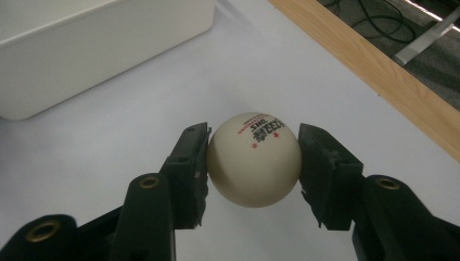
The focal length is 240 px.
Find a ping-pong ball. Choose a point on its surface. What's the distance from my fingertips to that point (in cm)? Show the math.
Where the fingertips would meet: at (248, 143), depth ≈ 11.2 cm
Ping-pong ball: at (254, 157), depth ≈ 8.4 cm
Forward = object depth - fingertip depth = 8.4 - 11.2 = -2.8 cm
Right of the fingertips ≈ 0.0 cm
Down from the fingertips ≈ 0.3 cm
Straight-line distance = √(forward² + right² + down²) = √((-2.8)² + 0.0² + 0.3²) = 2.8 cm
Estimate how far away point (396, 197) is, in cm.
6.2
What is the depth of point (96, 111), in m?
0.264
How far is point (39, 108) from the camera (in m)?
0.244
